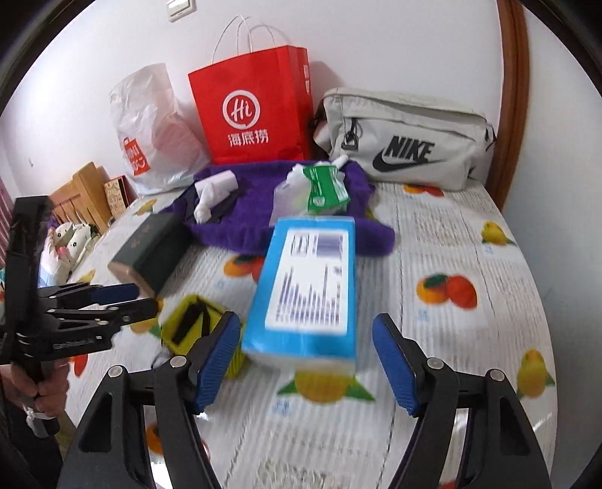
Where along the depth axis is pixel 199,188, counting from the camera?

about 39.6 cm

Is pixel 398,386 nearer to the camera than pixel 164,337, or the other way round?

pixel 398,386

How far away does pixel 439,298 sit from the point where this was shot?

about 23.4 cm

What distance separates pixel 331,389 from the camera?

about 18.4 cm

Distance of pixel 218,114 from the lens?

about 39.8 cm

